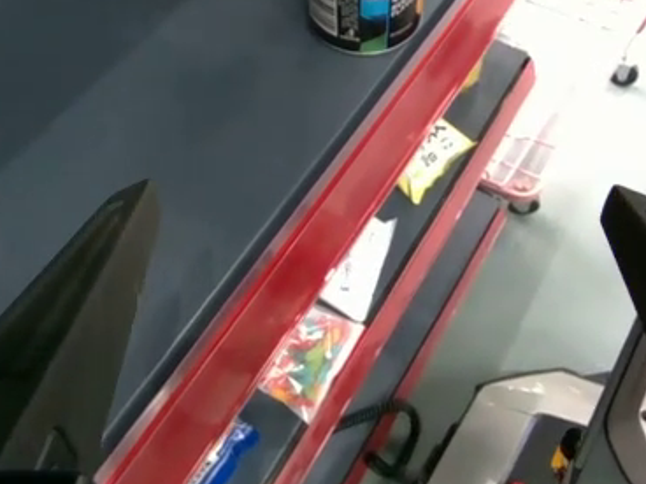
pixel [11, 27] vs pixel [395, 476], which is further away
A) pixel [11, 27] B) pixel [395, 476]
B
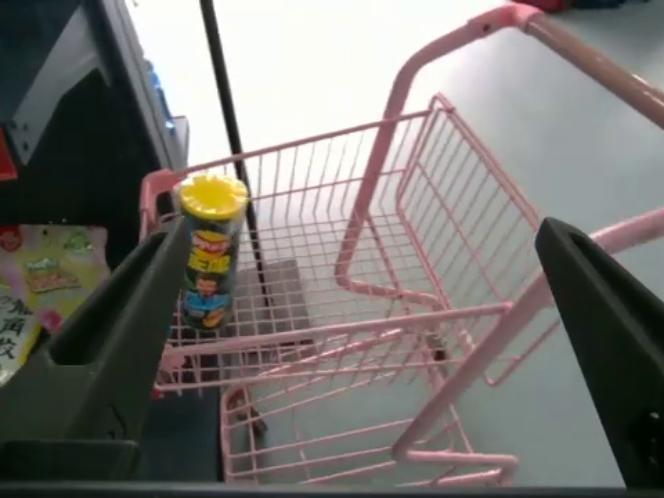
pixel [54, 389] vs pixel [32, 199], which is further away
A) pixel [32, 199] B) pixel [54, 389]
A
